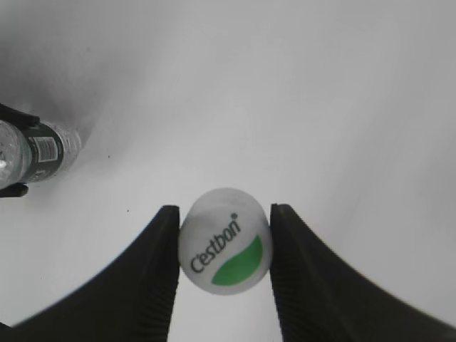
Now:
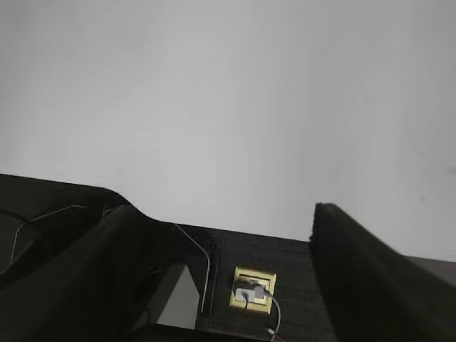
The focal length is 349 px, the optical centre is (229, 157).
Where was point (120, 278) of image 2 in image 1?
on the gripper
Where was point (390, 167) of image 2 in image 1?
out of view
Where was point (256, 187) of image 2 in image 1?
out of view
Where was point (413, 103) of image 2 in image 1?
out of view
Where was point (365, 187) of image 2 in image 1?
out of view
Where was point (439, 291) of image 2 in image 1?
on the gripper
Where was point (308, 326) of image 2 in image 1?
out of view
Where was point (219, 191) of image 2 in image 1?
out of view
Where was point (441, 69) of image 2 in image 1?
out of view
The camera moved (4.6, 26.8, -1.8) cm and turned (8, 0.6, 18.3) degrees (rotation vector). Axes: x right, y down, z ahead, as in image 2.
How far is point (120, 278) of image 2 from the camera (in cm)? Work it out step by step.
Same point in image 1: it moves with the camera, so can't triangulate
Depth ~ 10.3 cm
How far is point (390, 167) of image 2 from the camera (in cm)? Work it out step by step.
Same point in image 1: out of view, so can't triangulate
Depth ~ 33.7 cm
